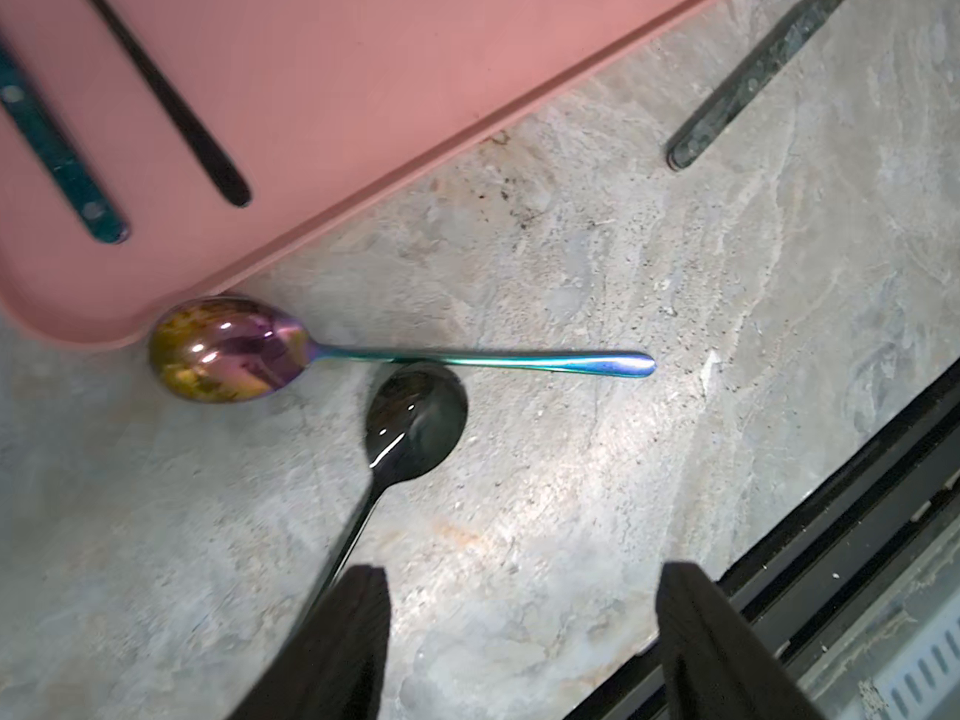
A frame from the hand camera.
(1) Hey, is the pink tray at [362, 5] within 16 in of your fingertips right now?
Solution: yep
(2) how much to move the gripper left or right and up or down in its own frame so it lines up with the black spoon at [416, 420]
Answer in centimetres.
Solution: 4 cm to the left and 4 cm down
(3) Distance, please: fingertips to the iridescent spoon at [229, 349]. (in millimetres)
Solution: 147 mm
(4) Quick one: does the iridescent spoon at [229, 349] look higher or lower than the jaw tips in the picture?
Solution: higher
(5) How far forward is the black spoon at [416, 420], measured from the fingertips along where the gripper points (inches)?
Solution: 4 in
